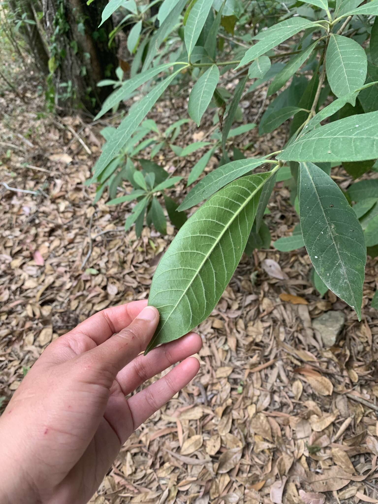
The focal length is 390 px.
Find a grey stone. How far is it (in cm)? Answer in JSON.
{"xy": [329, 326], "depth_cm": 73.2}
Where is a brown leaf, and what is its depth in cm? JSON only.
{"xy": [328, 480], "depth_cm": 59.0}
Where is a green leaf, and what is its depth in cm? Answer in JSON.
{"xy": [203, 259], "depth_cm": 35.5}
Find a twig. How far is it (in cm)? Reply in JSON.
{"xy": [90, 244], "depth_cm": 99.7}
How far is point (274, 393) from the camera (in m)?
0.70
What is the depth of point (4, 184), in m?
1.18
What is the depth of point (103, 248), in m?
0.98
